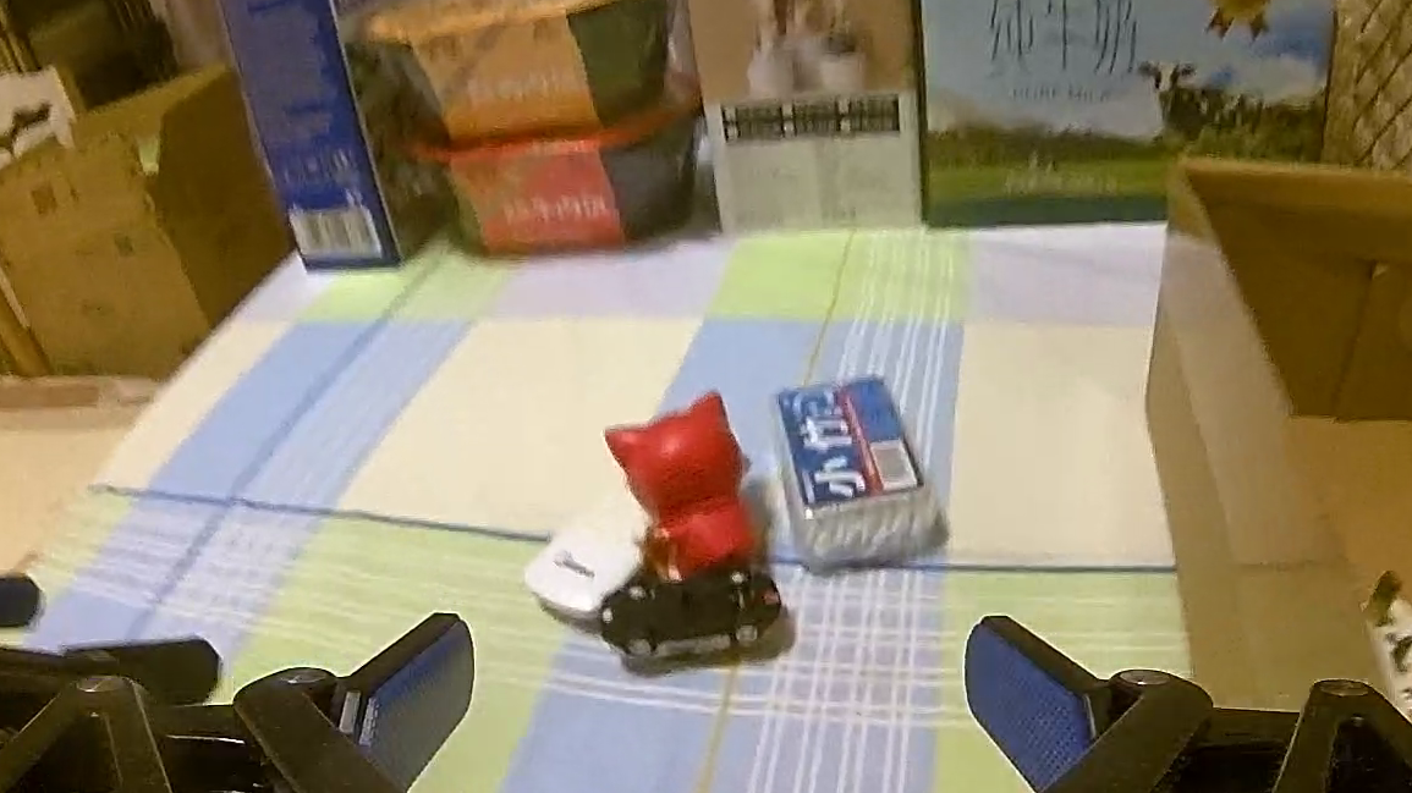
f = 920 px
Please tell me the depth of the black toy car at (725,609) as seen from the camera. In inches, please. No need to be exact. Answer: The camera is 13in from the black toy car at (725,609).
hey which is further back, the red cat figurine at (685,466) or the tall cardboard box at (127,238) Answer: It's the tall cardboard box.
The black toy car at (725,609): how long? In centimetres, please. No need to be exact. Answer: Roughly 6cm at its longest.
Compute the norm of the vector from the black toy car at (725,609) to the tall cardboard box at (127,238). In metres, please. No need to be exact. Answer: I'd say 1.09m.
